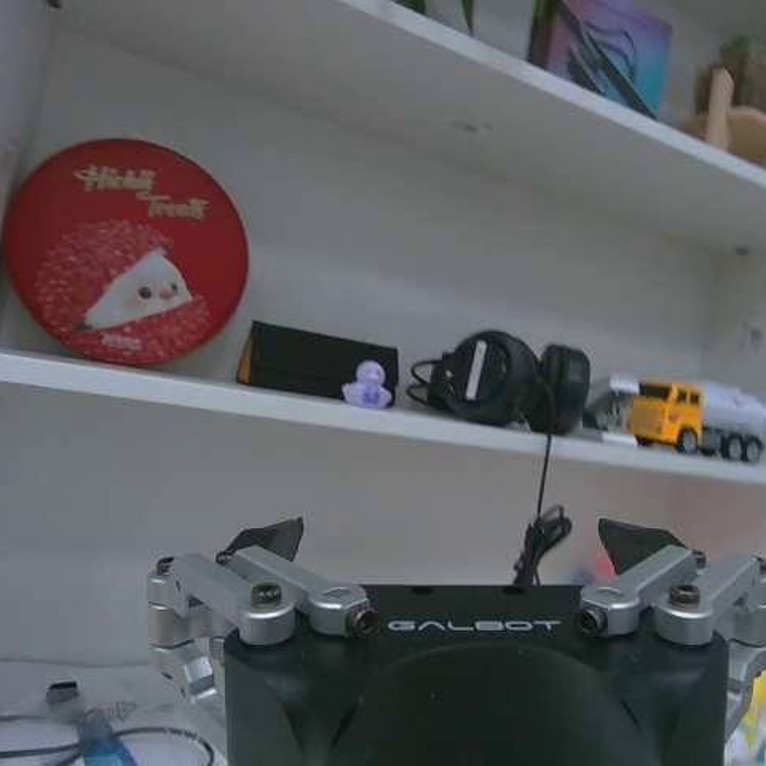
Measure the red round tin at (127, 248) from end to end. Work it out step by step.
True size ≈ 21.2 cm
Opposite edges: (47, 329), (205, 171)
Size in pixels = sqrt((205 - 47)^2 + (329 - 171)^2) = 223 px
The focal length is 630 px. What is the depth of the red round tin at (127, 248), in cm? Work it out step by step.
Distance = focal length * true size / size in pixels = 630 * 21.2 / 223 = 59.9 cm
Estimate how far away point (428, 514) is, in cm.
83.1
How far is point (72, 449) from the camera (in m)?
0.651
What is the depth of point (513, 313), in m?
0.864
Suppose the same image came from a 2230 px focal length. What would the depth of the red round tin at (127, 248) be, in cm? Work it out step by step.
Distance = focal length * true size / size in pixels = 2230 * 21.2 / 223 = 212.0 cm
